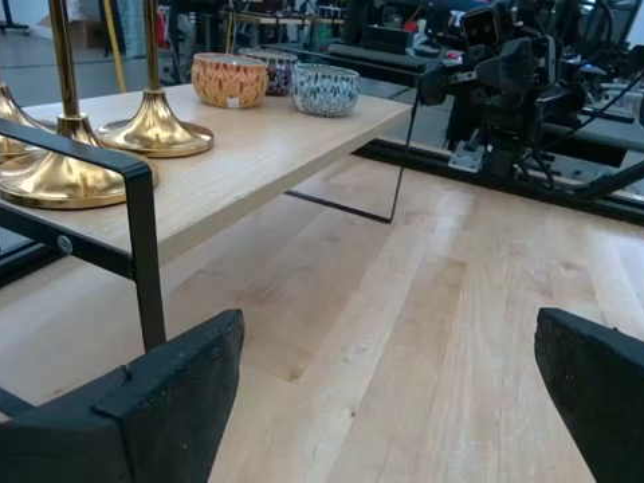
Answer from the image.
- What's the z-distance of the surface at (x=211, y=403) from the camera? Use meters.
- 0.09 m
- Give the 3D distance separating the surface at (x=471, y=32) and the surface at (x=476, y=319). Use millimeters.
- 381 mm
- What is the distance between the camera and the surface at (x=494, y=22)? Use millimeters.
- 530 mm
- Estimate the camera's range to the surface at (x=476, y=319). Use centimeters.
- 40 cm
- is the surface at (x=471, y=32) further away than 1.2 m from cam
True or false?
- false
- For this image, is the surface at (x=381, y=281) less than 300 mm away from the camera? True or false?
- false
